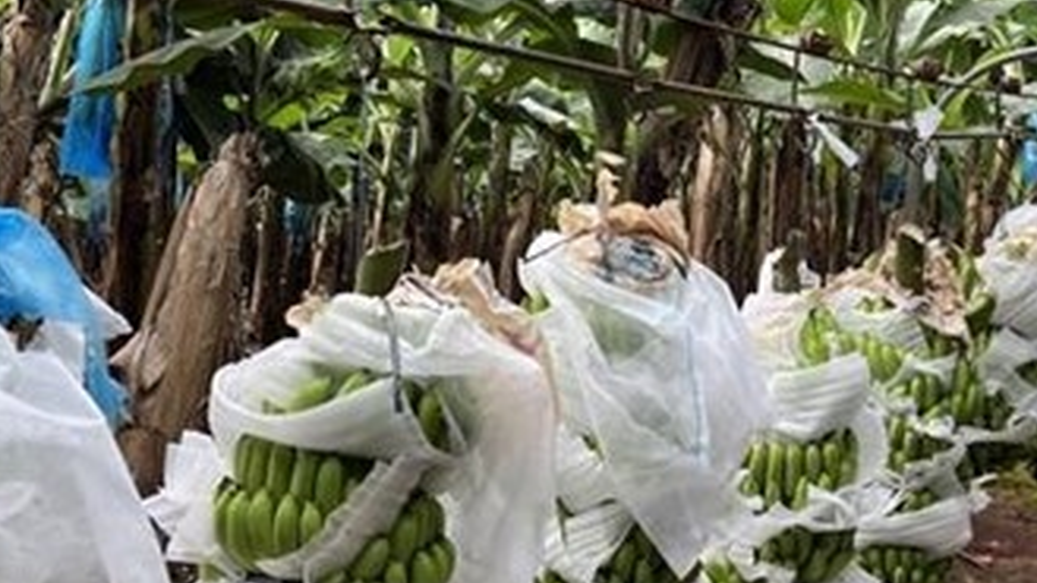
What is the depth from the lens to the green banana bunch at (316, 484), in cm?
148.1
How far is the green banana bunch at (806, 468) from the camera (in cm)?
257.2
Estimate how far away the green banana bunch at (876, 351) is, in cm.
275.8
